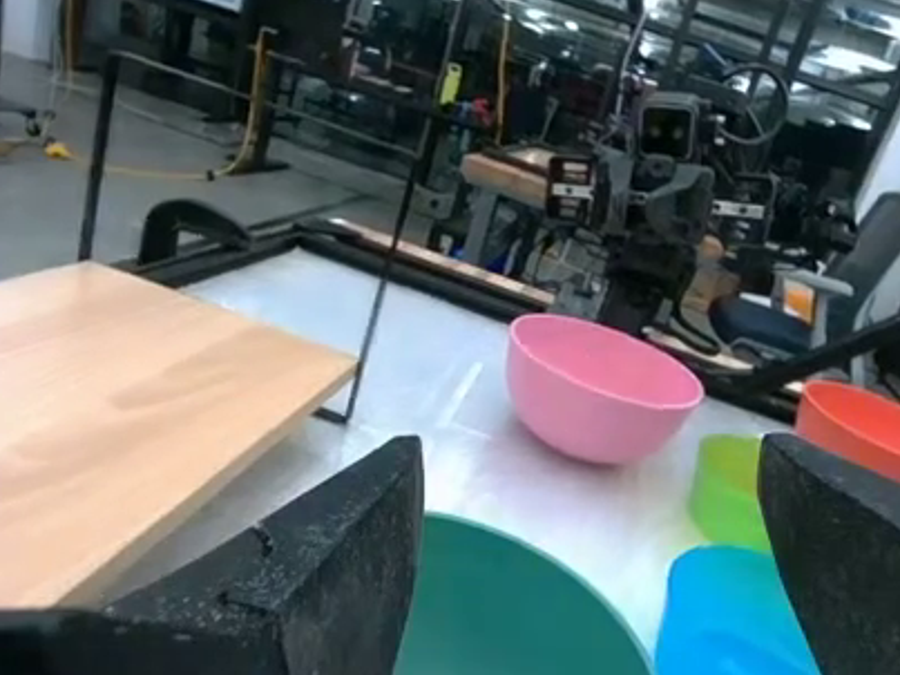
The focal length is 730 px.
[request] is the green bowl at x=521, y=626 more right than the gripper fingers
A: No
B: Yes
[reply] A
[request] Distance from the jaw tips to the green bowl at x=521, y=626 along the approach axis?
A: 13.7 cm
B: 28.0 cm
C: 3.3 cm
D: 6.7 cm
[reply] A
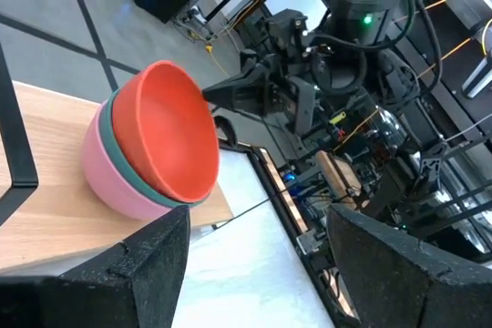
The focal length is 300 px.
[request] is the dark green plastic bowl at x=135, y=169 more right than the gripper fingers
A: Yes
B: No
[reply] B
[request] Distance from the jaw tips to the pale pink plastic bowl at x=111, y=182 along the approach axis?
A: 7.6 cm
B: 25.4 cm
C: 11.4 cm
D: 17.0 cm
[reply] C
